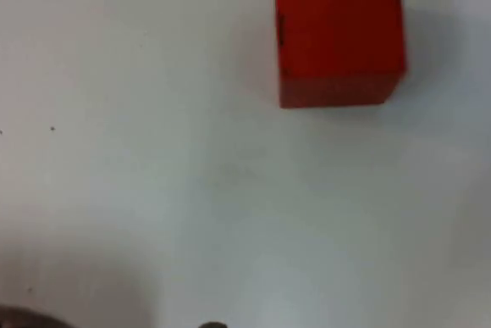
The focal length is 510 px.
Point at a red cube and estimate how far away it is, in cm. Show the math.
Pixel: (341, 47)
Edge pixels: (279, 54), (405, 48)
Size in the image = √((405 - 279)² + (54 - 48)²) = 126 px
Physical size ≈ 4.7 cm
Distance from the camera = focal length × physical size / size in the image = 510 × 4.7 / 126 = 19.0 cm
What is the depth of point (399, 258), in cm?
24.1
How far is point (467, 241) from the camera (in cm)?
24.0
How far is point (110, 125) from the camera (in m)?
0.25
